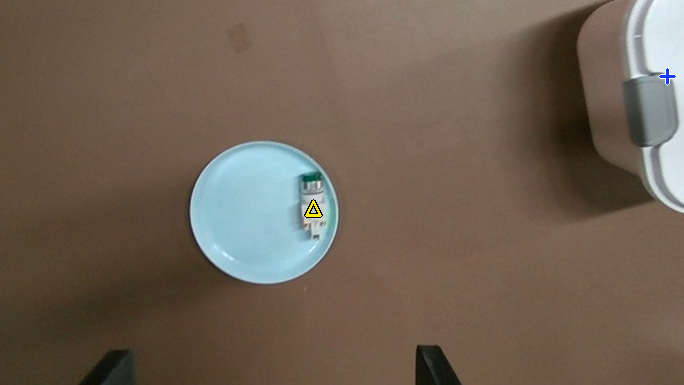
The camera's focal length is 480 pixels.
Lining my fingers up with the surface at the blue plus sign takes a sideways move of 332 mm right.
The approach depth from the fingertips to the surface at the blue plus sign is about 272 mm.
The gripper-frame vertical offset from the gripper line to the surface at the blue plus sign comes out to 130 mm up.
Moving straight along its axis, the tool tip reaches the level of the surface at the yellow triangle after 412 mm.
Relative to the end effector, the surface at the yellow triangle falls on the right.
